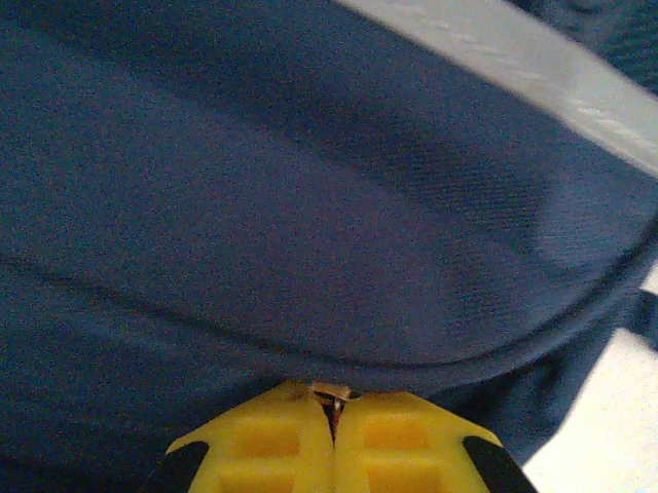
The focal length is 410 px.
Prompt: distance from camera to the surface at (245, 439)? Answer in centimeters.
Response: About 7 cm.

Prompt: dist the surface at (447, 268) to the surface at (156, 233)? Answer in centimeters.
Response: About 7 cm.

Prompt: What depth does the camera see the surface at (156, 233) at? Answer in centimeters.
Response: About 9 cm.

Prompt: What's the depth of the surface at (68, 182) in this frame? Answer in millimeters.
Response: About 82 mm.

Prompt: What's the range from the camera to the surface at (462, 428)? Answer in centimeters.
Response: About 7 cm.

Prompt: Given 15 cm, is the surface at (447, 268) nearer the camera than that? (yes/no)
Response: Yes.

